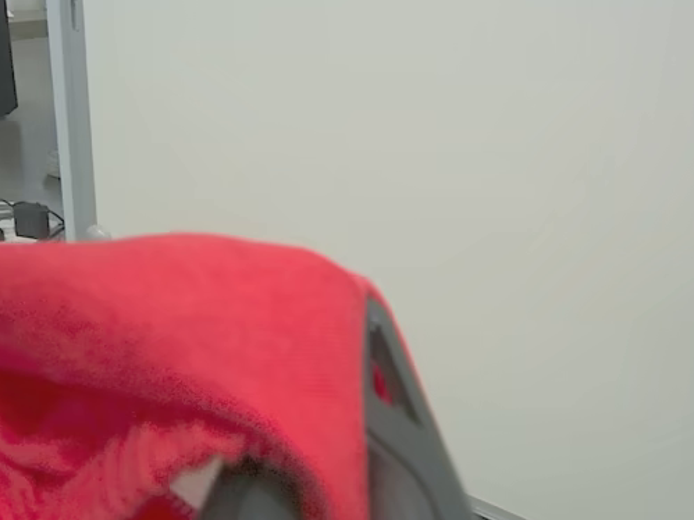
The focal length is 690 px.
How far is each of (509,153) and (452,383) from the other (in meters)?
0.232

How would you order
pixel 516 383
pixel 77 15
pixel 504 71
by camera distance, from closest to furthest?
pixel 504 71, pixel 516 383, pixel 77 15

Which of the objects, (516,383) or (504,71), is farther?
(516,383)

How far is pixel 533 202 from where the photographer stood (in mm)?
562

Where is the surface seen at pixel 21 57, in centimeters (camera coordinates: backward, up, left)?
(-232.0, 69.0, 111.5)

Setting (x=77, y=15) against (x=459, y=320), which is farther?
(x=77, y=15)

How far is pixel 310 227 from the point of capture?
67.4 centimetres

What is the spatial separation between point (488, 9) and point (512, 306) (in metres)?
0.249

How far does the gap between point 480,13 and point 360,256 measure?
0.243 metres

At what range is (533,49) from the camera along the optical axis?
52.2cm

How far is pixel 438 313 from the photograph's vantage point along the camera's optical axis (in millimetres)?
639

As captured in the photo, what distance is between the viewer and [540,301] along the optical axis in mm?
587

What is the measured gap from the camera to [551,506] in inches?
25.80

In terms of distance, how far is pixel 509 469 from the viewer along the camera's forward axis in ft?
2.172

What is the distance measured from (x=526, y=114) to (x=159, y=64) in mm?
374

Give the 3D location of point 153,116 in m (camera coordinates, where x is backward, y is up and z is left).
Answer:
(-0.719, 0.151, 0.205)

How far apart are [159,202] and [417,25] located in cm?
35.7

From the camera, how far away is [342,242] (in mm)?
661

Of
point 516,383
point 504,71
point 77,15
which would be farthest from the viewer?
point 77,15

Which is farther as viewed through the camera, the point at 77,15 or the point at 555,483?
the point at 77,15

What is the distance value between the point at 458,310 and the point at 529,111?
0.627 feet

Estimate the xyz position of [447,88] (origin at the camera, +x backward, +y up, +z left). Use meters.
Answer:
(-0.563, 0.140, -0.081)

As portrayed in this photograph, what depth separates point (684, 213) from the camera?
51.0 cm
